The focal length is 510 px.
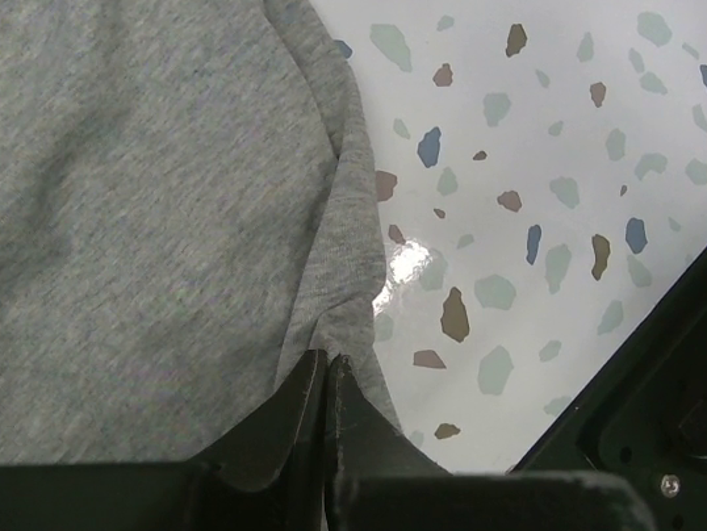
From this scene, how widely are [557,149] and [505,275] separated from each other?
0.059 metres

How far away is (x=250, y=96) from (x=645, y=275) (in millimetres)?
183

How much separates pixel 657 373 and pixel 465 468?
0.090 metres

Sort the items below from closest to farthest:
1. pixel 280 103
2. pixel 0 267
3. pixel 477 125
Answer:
pixel 0 267, pixel 280 103, pixel 477 125

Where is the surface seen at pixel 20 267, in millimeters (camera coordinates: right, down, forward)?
(-99, 1, 151)

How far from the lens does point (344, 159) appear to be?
0.572 feet

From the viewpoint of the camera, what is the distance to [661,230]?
0.229 metres

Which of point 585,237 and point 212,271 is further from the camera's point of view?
point 585,237

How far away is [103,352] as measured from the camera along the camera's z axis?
15.6 centimetres

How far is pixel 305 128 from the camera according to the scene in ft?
0.560

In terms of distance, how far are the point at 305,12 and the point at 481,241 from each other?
10.6 cm

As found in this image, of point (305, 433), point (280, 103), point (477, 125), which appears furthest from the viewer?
point (477, 125)

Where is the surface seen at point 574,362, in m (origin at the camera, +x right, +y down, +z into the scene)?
(0.093, 0.040, 0.212)

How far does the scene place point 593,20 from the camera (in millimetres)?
224

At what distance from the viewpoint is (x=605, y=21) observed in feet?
0.743

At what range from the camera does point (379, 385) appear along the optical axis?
0.178 metres

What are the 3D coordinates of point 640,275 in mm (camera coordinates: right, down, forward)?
(127, 4, 224)

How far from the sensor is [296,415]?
0.095 meters

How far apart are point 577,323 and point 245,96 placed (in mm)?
159

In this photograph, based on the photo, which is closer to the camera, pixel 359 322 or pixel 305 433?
pixel 305 433

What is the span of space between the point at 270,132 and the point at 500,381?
0.128 meters

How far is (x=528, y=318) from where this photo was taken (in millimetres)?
206

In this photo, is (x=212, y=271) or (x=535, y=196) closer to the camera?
(x=212, y=271)
